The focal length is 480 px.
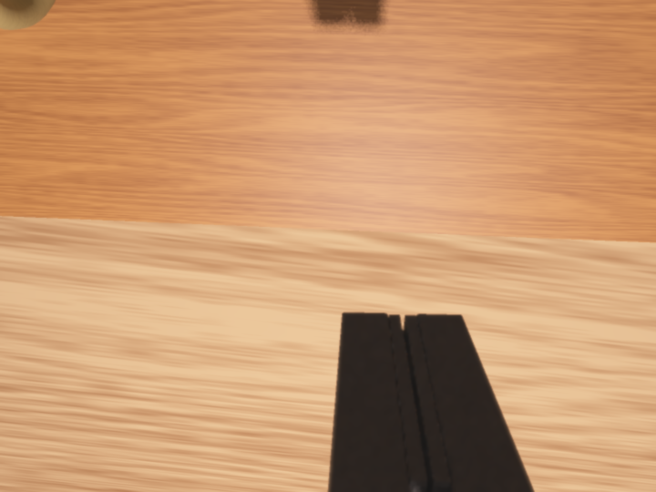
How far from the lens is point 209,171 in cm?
23.6

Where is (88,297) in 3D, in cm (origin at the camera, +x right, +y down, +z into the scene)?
(-13.8, 3.0, 27.6)

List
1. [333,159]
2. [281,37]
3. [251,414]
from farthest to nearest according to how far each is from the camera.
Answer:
[251,414], [333,159], [281,37]

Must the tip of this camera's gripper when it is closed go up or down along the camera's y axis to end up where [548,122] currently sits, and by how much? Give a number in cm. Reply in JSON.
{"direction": "up", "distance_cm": 7.8}

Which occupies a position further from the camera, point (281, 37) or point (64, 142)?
point (64, 142)

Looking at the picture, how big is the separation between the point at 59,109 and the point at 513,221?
225 millimetres

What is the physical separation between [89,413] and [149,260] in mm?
137

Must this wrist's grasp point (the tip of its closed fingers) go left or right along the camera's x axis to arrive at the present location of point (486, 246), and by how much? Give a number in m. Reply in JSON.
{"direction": "right", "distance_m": 0.067}

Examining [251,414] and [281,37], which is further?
[251,414]

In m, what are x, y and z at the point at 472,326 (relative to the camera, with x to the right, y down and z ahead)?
(0.083, 0.046, 0.275)

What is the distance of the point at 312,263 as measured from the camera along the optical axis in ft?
0.850

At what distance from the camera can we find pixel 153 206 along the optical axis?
0.246 metres

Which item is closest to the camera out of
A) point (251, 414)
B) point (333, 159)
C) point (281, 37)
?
point (281, 37)

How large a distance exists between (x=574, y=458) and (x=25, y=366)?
36.5 centimetres

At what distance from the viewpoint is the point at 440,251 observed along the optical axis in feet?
0.827

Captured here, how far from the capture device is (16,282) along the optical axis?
0.273 m

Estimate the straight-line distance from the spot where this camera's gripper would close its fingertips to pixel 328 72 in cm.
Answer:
14.6

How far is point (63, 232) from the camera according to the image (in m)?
0.256

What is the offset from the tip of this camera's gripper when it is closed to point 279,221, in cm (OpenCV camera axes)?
(-4.0, -3.5, 14.4)

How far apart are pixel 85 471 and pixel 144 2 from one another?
32.5 cm

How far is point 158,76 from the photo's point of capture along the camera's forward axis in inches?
8.46

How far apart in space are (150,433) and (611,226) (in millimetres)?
311

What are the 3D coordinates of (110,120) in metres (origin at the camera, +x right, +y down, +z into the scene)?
(-0.102, -0.059, 0.225)

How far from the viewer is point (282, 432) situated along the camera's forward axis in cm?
32.5

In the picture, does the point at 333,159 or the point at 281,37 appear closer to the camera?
the point at 281,37

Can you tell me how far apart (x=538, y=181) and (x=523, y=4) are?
0.079 m

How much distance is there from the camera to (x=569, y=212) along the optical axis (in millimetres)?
238
